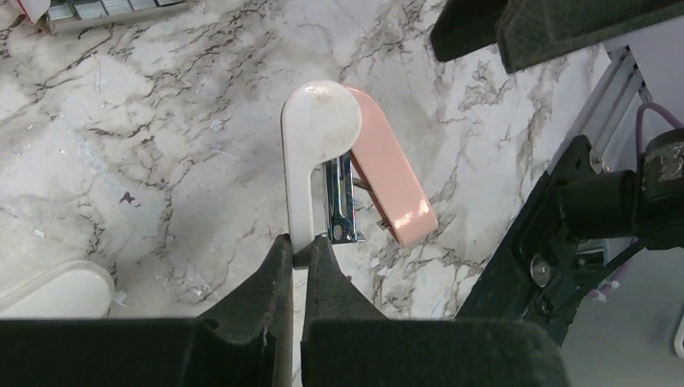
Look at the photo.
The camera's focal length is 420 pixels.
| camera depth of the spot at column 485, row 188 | 36.7 centimeters. |
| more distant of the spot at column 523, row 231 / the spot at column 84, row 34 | The spot at column 523, row 231. |
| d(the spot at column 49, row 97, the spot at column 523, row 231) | 36.7 centimeters. |
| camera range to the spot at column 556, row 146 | 45.2 centimeters. |
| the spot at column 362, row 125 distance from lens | 14.0 centimeters. |
